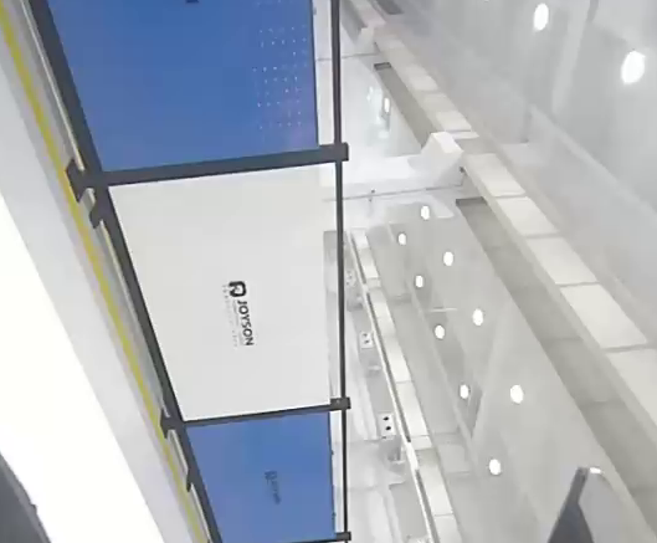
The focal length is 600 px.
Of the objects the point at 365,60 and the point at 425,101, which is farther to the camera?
the point at 365,60

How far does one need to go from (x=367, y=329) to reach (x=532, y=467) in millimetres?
2597

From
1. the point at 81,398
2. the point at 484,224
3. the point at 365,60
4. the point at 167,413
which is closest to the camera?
the point at 81,398

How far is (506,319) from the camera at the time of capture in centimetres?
552.8

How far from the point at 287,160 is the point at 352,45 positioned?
6.186 m

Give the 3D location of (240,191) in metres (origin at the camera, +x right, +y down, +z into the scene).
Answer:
(-0.324, -0.270, 2.201)

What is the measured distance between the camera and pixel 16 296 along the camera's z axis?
43.8cm

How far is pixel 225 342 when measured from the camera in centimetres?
243.9

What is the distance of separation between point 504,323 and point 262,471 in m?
3.448

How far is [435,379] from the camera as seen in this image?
21.254ft

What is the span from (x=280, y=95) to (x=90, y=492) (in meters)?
1.791

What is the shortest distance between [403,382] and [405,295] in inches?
44.61

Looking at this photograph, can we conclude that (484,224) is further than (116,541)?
Yes

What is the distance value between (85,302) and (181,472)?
127.8cm

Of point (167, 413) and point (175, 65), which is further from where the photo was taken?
point (167, 413)

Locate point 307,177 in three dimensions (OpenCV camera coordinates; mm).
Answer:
(-80, -314, 2195)

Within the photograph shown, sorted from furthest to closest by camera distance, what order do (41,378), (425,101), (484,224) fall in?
(425,101)
(484,224)
(41,378)

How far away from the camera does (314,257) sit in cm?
230.9

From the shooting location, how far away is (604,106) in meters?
4.649

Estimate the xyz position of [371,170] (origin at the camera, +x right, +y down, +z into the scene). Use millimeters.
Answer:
(428, -952, 6341)

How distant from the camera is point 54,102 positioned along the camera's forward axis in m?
2.104

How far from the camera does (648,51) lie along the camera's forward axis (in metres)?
4.230

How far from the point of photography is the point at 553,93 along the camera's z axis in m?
5.272
